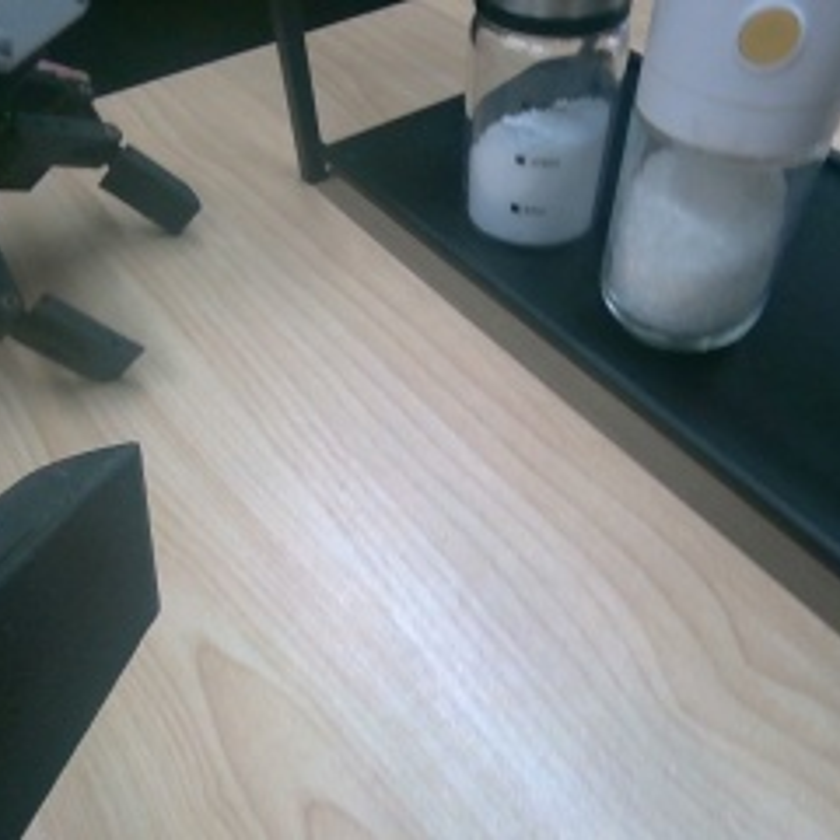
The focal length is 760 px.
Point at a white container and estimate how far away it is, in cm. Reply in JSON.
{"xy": [754, 61], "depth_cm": 20.0}
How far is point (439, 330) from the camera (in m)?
0.302
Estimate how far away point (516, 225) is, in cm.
30.7
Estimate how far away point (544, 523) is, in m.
0.239
